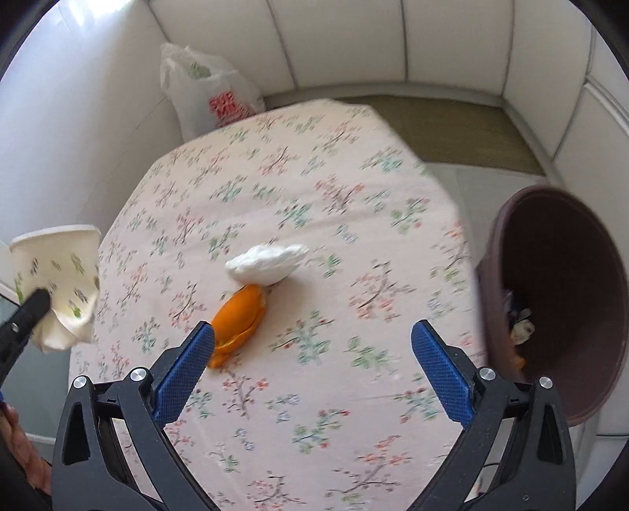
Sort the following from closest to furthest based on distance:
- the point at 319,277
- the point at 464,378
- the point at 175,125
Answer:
the point at 464,378 → the point at 319,277 → the point at 175,125

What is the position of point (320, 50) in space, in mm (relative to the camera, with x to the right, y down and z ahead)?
(20, -684, 590)

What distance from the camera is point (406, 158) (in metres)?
0.26

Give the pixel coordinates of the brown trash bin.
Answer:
(558, 298)

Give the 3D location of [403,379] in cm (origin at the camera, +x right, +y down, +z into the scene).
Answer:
(7.0, 9.7, 16.5)

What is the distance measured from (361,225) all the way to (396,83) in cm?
78.8

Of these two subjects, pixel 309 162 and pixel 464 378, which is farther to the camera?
pixel 309 162

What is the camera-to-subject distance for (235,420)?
17.4 cm

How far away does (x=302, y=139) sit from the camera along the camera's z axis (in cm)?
31.6

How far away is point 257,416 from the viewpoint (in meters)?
0.17

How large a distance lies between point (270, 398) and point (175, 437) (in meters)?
0.13

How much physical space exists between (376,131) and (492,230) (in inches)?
8.02

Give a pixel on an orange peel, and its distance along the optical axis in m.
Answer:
(240, 318), 0.197 m

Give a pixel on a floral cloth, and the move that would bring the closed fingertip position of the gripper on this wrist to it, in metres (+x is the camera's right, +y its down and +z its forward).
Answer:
(314,188), offset (-0.001, -0.113, 0.137)

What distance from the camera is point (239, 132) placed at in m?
0.37

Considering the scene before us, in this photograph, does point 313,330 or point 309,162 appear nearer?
point 313,330

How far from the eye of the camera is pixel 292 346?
0.646 ft

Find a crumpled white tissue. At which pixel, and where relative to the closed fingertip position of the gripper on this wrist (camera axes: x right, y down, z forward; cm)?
(267, 263), offset (-4.0, -3.1, 6.7)

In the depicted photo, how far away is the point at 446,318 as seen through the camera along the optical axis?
0.582 feet

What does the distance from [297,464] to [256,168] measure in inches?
13.44

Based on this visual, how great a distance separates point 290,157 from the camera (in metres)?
0.30
